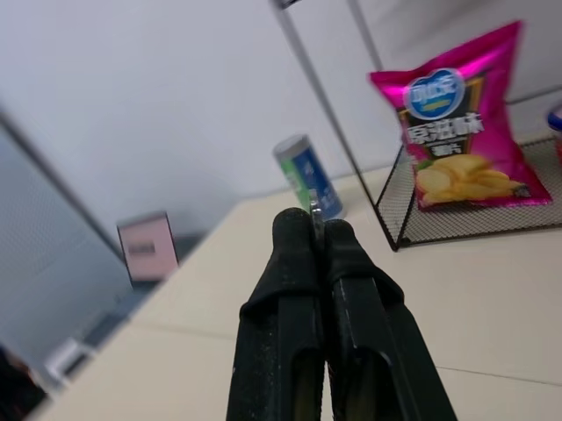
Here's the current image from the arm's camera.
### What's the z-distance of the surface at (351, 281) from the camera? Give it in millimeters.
67 millimeters.

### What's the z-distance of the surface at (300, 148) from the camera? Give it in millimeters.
531 millimeters.

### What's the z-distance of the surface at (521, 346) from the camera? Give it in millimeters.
263 millimeters.

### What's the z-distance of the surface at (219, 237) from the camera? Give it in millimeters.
784 millimeters.

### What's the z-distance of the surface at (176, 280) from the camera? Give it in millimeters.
713 millimeters.

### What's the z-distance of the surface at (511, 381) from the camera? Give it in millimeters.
245 millimeters.

